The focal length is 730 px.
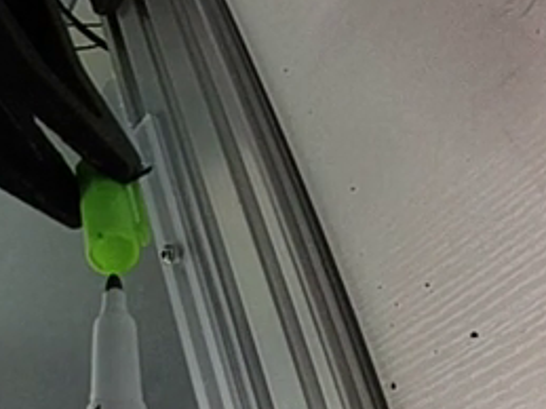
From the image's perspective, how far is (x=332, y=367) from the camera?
0.293 m

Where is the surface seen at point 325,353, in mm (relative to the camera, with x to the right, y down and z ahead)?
(23, 61, 296)

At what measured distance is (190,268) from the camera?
1.206ft

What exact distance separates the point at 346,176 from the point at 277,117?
5.6 cm

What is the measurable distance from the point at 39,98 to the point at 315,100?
0.192 m

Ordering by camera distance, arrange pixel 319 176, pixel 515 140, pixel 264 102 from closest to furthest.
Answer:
pixel 515 140, pixel 319 176, pixel 264 102

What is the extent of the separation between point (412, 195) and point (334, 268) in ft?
0.166

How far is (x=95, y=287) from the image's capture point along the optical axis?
44.9 cm

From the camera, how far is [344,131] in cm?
31.3

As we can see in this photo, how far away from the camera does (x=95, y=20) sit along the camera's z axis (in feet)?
1.562

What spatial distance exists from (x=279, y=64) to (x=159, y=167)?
0.315ft

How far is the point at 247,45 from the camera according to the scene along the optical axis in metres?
0.370

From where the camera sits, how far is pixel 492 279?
9.90 inches

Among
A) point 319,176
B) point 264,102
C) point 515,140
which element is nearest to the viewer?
point 515,140

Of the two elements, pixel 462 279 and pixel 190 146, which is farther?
pixel 190 146

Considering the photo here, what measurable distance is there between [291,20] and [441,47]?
9.2cm

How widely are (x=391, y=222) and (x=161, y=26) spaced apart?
200mm

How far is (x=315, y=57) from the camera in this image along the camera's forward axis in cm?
33.0

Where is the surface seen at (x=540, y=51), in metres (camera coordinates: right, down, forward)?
(0.096, -0.051, 0.242)

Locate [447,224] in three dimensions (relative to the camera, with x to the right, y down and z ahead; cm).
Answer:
(6.6, 0.8, 26.8)

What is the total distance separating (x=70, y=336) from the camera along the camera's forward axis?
0.471m
